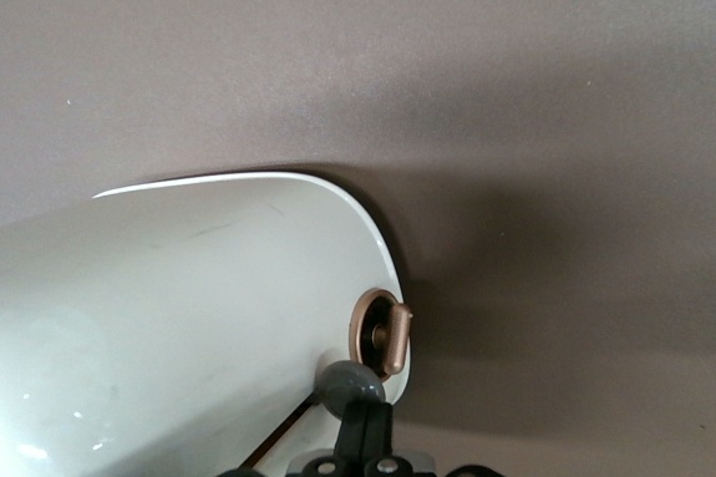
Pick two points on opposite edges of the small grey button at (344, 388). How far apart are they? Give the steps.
Real span ≈ 2.1 cm
Edge pixels: (316, 401), (374, 375)
Apparent span = √((374 - 316)² + (401 - 375)²) = 64 px
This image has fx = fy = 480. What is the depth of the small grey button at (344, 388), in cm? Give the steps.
Distance = focal length · real span / apparent span = 480 · 2.1 / 64 = 15.8 cm
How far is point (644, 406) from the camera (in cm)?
21.0
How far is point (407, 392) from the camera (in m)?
0.266
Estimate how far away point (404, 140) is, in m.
0.210
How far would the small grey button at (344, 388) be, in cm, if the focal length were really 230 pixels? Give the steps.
Distance = focal length · real span / apparent span = 230 · 2.1 / 64 = 7.5 cm
